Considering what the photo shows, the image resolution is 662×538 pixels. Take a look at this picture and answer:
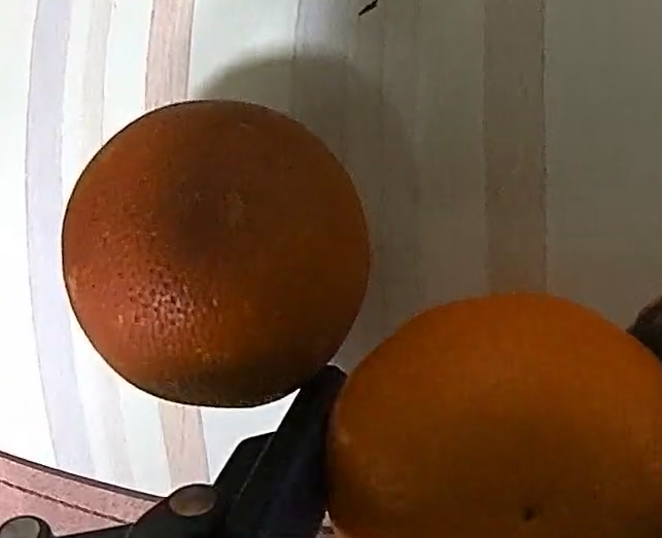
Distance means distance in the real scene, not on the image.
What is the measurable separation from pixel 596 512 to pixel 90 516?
158 mm

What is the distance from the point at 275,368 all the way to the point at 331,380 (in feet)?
0.045

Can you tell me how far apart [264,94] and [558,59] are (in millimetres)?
65

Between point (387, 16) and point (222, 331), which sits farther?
point (387, 16)

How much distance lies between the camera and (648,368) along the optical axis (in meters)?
0.087

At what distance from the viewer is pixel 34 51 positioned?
0.534ft

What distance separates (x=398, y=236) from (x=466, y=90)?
34mm

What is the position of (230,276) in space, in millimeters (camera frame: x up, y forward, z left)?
(-1, 93, 15)

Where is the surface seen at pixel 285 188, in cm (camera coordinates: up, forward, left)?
(1.2, 9.5, 0.7)

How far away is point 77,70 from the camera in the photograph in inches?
6.19

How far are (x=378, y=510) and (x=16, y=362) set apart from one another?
5.47 inches

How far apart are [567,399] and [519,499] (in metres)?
0.015

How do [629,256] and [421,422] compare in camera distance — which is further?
[629,256]

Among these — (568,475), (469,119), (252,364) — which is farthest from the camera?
(469,119)

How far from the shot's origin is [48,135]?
163 mm

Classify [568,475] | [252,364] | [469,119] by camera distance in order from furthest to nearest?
[469,119], [252,364], [568,475]

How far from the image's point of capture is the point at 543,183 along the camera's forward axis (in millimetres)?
121

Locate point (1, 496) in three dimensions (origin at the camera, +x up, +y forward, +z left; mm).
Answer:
(-80, 194, 122)

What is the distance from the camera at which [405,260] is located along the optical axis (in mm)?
132

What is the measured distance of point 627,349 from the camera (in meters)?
0.088

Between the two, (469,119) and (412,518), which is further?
(469,119)

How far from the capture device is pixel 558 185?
0.393 ft

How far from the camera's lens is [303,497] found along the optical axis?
0.091 meters
